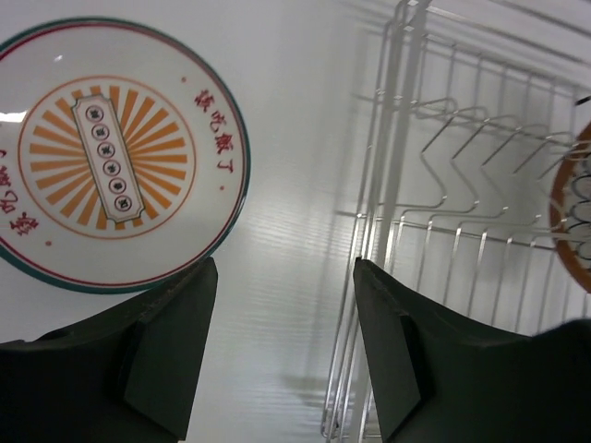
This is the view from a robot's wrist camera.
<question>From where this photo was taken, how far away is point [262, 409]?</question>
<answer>Approx. 31.2 cm.</answer>
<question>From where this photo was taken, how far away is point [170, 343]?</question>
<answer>Approx. 9.5 cm.</answer>
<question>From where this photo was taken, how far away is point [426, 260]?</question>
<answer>Approx. 35.1 cm.</answer>
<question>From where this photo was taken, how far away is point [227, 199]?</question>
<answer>Approx. 29.4 cm.</answer>
